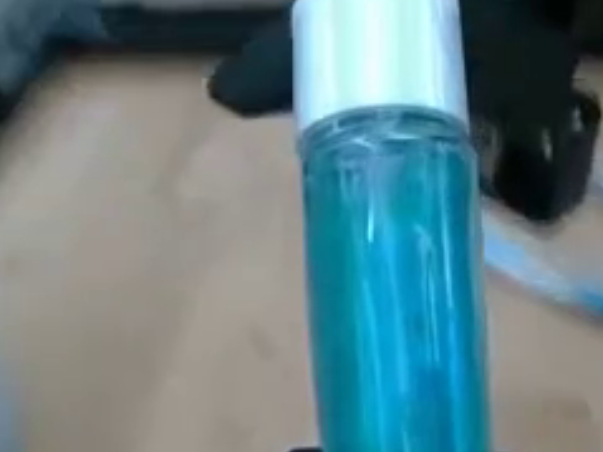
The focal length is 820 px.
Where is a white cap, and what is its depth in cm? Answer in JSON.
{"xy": [379, 46], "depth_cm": 10.3}
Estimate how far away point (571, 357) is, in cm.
35.9
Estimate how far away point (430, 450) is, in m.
0.093
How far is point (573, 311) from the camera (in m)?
0.379
